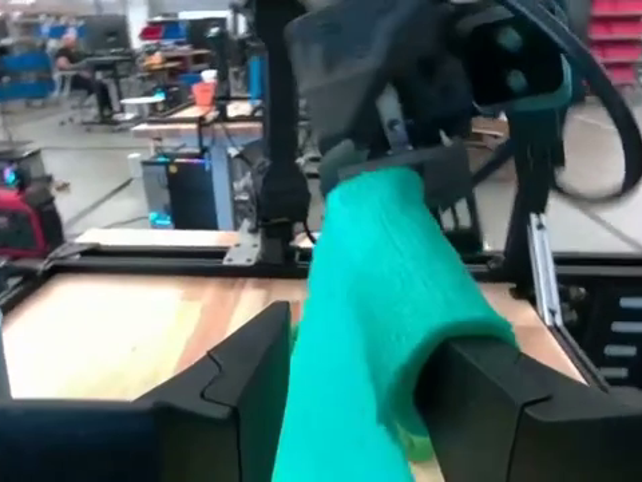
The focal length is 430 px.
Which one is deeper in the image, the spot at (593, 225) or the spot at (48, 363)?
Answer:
In terms of distance to the camera, between the spot at (48, 363) and the spot at (593, 225) the larger belongs to the spot at (593, 225).
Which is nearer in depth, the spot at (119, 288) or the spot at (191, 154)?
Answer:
When the spot at (119, 288) and the spot at (191, 154) are compared by distance to the camera, the closer is the spot at (119, 288).
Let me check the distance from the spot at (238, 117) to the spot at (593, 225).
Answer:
In the real scene, the spot at (238, 117) and the spot at (593, 225) are separated by 230.0 cm, point to point.
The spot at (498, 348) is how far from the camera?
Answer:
The z-distance from the camera to the spot at (498, 348) is 7.8 cm.
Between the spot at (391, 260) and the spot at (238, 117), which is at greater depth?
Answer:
From the camera's viewpoint, the farther of the spot at (391, 260) and the spot at (238, 117) is the spot at (238, 117).
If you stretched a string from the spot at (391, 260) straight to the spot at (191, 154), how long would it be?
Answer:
A straight line from the spot at (391, 260) to the spot at (191, 154) would be 232.0 cm long.
